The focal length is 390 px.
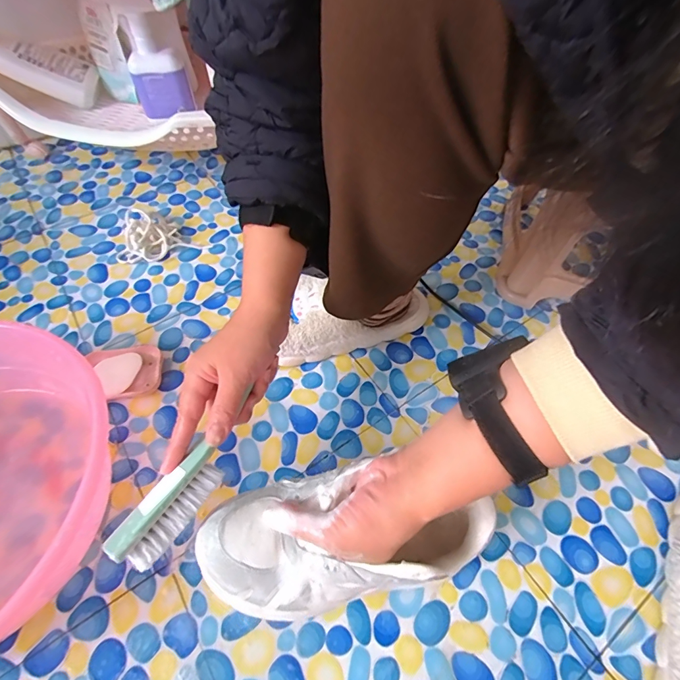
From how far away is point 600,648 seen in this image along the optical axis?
0.378 meters

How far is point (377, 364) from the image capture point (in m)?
0.538

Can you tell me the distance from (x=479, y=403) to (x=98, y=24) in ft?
2.834

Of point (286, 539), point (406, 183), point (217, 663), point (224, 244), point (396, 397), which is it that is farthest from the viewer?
point (224, 244)

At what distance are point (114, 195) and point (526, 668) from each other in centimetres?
90.3

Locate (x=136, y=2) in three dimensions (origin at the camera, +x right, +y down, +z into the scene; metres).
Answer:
(-0.300, -0.498, 0.573)

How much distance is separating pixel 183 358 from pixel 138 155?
524 millimetres

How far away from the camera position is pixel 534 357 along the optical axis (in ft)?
0.867

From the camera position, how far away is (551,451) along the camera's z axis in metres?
0.246

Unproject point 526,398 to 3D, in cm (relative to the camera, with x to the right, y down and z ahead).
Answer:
(12.0, 3.8, 25.3)

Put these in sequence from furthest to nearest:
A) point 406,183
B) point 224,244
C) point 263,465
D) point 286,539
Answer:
1. point 224,244
2. point 263,465
3. point 286,539
4. point 406,183

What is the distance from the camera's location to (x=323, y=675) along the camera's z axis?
365 millimetres

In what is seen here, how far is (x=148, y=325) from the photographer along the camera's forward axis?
1.872ft

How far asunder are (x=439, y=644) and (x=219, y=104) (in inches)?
20.21

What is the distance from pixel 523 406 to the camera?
253 millimetres

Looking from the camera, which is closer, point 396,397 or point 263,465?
point 263,465

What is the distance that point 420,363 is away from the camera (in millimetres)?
539

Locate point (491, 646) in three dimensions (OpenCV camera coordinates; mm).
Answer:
(144, 290, 379)

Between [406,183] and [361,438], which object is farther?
[361,438]

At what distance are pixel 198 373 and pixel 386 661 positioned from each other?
0.316 m

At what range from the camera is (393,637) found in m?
0.380

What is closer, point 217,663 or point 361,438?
point 217,663

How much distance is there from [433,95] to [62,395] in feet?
1.647
